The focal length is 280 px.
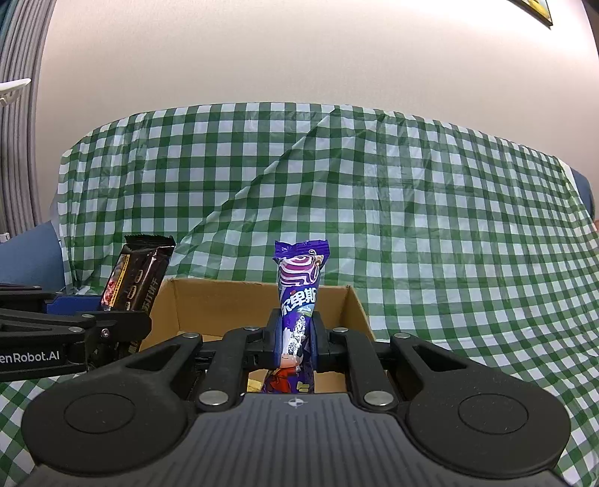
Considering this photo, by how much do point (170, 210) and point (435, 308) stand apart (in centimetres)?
62.5

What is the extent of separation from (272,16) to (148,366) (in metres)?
0.93

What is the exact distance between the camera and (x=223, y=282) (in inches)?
15.47

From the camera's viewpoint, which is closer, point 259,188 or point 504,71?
point 259,188

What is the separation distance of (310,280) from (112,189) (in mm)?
649

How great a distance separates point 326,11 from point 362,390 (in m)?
0.96

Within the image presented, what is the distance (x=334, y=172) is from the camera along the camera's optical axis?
61.0cm

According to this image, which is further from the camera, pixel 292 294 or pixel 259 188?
pixel 259 188

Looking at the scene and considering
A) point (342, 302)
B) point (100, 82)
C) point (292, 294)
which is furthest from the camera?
point (100, 82)

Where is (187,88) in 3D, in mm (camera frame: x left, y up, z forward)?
(329, 487, 689)

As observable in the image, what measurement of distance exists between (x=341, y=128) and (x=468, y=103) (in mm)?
550

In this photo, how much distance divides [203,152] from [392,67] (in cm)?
62.3

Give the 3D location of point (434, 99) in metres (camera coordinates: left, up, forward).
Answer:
(-0.448, 0.492, 0.733)

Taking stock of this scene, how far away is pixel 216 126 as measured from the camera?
598mm

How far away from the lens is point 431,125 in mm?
634

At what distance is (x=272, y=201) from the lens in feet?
2.00

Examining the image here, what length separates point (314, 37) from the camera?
2.164ft

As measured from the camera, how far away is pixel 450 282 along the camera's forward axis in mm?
547

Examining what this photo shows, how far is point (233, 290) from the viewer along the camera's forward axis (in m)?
0.40

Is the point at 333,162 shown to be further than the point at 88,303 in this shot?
Yes

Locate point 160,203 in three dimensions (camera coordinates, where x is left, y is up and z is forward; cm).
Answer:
(32.4, 11.1, 59.8)

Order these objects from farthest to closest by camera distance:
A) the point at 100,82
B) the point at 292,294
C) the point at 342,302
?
the point at 100,82 → the point at 342,302 → the point at 292,294

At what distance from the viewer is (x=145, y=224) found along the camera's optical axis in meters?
0.60
